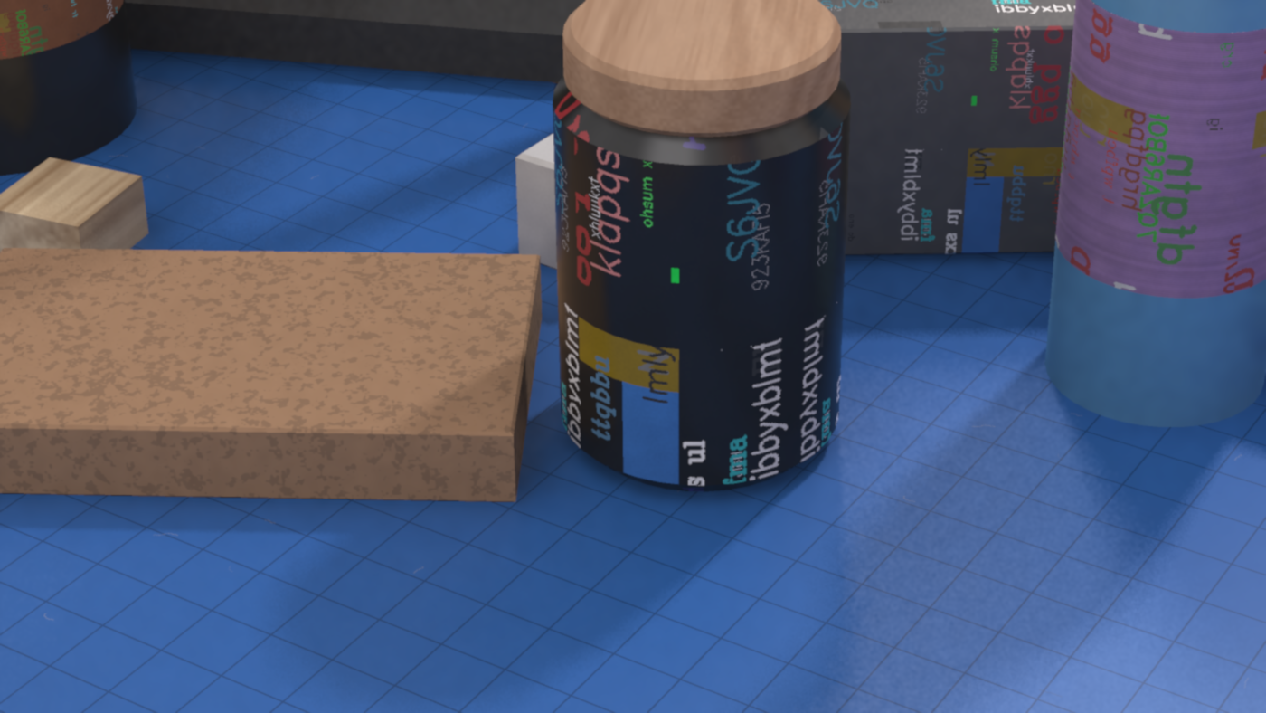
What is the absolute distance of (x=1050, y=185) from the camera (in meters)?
0.767

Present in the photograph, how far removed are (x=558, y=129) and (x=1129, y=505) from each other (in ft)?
0.575

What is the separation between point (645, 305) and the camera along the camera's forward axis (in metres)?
0.645

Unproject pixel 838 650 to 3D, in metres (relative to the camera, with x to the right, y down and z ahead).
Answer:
(0.049, 0.070, 0.620)

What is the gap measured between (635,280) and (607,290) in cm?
1.0

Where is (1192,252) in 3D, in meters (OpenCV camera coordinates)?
(0.144, -0.027, 0.674)

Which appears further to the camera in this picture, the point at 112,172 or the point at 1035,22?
the point at 112,172

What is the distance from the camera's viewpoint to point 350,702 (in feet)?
1.984

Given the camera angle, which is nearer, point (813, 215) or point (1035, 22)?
point (813, 215)

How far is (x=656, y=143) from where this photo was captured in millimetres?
625

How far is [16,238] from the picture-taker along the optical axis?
77.5 centimetres

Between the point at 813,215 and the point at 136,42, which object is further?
the point at 136,42

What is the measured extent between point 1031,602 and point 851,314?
14.3 centimetres

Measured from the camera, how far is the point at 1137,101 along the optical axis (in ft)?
2.158

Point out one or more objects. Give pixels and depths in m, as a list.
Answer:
- box [266, 373]: 0.688 m
- jar [701, 236]: 0.632 m

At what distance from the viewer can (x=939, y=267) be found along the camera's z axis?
2.552ft

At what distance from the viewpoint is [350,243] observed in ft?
2.603
